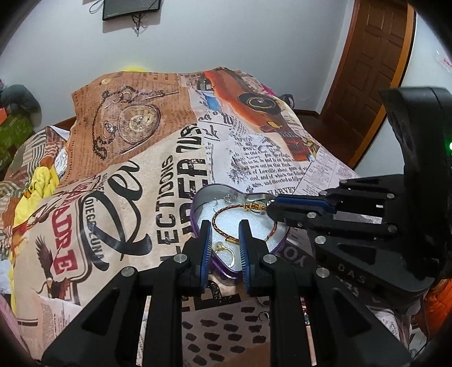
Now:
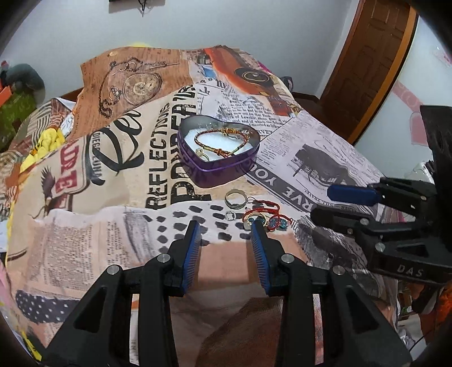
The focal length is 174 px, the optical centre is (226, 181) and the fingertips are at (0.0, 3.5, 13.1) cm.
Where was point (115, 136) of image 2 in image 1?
[112, 204]
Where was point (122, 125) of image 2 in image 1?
[118, 186]
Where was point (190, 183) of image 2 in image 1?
[214, 281]
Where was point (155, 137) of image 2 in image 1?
[161, 213]
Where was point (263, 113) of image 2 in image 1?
[282, 162]
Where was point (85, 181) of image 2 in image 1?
[86, 265]
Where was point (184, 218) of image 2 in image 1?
[214, 327]
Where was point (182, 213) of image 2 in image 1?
[211, 321]
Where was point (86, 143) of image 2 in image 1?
[78, 213]
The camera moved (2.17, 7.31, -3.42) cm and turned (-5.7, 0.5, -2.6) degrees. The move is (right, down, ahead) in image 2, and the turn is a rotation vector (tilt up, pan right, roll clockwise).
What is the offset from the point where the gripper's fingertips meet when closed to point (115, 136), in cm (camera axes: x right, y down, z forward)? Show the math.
Same point in image 1: (112, 204)
Lens distortion: too large to triangulate
Depth ~ 22.1 cm
Right of the camera ~ -16.9 cm
Down from the camera ~ -6.9 cm
From the fingertips = (right, down, depth) - fingertips = (-16.9, -6.9, 22.1) - (0.0, 3.5, 13.1) = (-16.9, -10.4, 9.0) cm
Would closing now pinch that exact spot? no
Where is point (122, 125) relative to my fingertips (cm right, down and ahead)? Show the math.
Same point in image 1: (118, 186)
Lens distortion: too large to triangulate
Depth ~ 24.2 cm
Right of the camera ~ -17.4 cm
Down from the camera ~ -9.4 cm
From the fingertips = (right, down, depth) - fingertips = (-17.4, -9.4, 24.2) - (0.0, 3.5, 13.1) = (-17.4, -12.9, 11.1) cm
Would closing now pinch that exact spot? no
